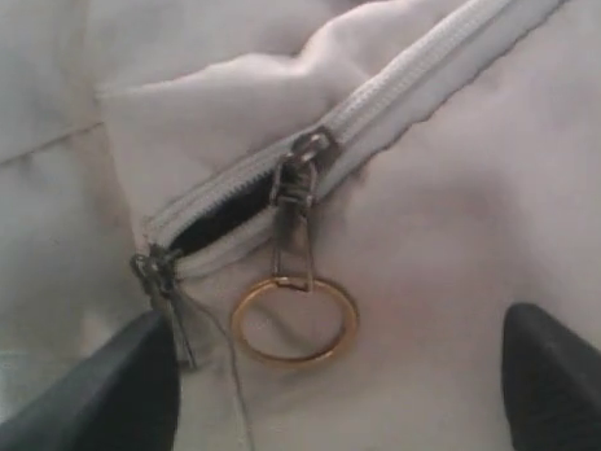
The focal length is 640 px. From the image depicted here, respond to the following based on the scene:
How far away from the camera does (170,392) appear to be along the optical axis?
0.387 ft

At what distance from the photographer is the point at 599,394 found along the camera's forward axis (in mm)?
84

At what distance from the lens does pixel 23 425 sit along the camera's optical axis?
85 mm

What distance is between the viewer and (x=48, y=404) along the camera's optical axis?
0.090 meters

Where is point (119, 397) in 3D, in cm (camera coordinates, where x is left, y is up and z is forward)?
(2.6, -2.5, 9.6)

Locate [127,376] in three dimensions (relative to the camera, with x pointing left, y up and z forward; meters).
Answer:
(0.026, -0.022, 0.098)

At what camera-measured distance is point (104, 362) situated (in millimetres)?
101

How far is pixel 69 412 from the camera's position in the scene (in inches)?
3.42

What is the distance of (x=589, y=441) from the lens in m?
0.084

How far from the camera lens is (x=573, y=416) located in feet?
0.293

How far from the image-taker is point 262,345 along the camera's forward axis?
0.500 feet
